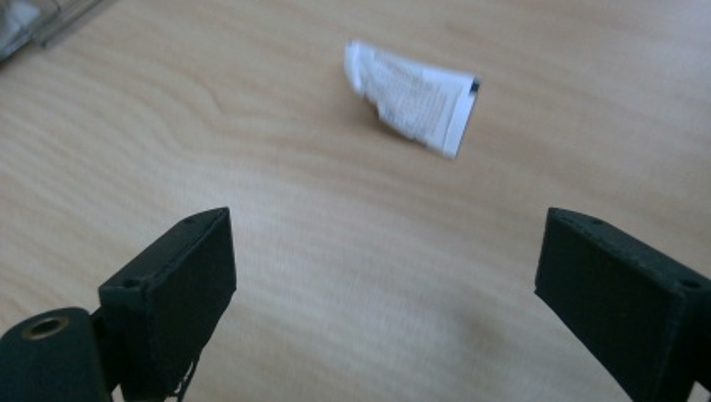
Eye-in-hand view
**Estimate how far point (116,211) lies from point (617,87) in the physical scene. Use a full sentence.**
Measured in 3D, the distance from point (617,87) to point (116,211) is 23.7 centimetres.

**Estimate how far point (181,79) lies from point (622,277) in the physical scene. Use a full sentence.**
Measured in 3D, the distance from point (622,277) to point (181,79) is 19.7 centimetres.

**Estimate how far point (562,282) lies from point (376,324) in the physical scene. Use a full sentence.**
Measured in 3D, the distance from point (376,324) to point (562,282) is 6.3 centimetres.

